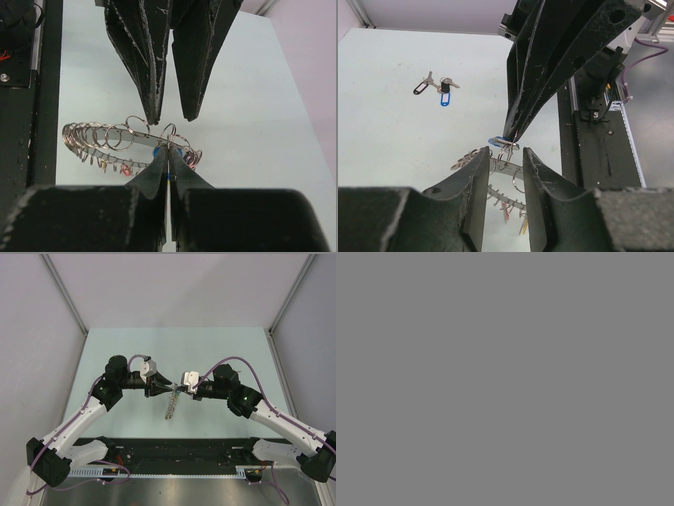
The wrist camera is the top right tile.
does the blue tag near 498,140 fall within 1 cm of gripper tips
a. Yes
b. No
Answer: b
